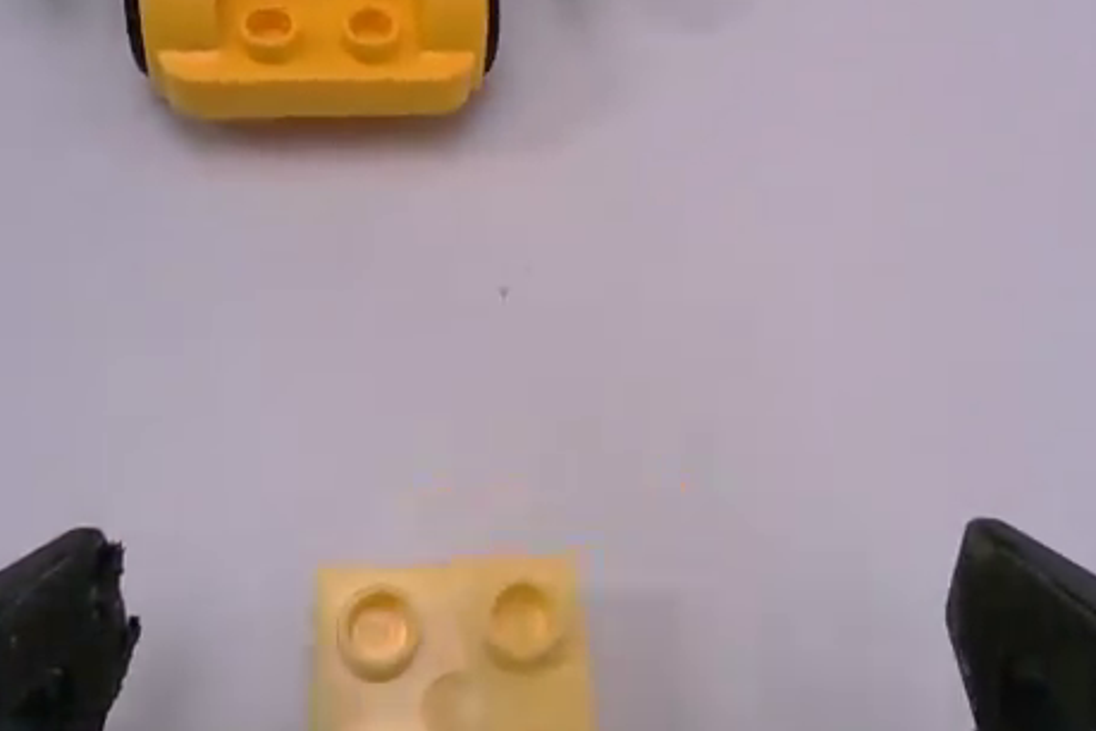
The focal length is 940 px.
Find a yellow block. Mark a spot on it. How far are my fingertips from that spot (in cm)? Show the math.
Where the fingertips would meet: pixel (537, 579), depth ≈ 9.5 cm
Yellow block: pixel (452, 619), depth ≈ 10.7 cm
Ahead = object depth - fingertip depth = 10.7 - 9.5 = 1.2 cm
Right of the fingertips ≈ -1.0 cm
Down from the fingertips ≈ 0.9 cm
Straight-line distance = √(ahead² + right² + down²) = √(1.2² + (-1.0)² + 0.9²) = 1.8 cm
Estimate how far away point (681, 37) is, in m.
0.196
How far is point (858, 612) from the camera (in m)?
0.135
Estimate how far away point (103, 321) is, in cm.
14.2
